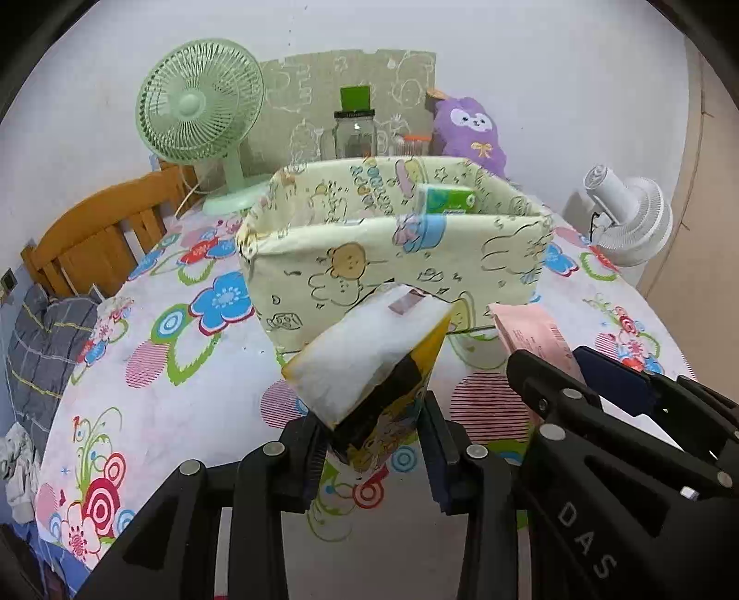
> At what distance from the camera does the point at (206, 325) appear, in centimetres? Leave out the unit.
23.2
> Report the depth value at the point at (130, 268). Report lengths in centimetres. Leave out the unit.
61.6
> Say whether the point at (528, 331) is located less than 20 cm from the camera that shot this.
Yep.
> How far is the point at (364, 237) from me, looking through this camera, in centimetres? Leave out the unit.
13.7
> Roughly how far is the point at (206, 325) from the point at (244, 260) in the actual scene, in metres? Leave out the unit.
0.134
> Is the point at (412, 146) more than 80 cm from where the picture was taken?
Nope.
